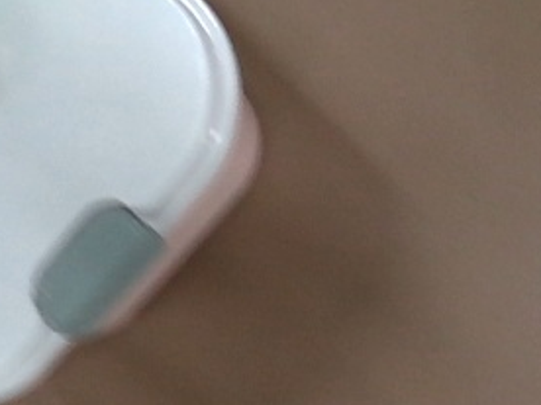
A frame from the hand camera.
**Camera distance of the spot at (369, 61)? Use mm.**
473 mm

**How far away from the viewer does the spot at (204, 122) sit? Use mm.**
333 mm

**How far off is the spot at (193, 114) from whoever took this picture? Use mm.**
334 mm

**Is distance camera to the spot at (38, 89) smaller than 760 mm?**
yes

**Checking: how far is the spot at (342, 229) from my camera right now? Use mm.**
468 mm

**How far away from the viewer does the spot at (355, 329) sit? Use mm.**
460 mm

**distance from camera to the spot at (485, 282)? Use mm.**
442 mm

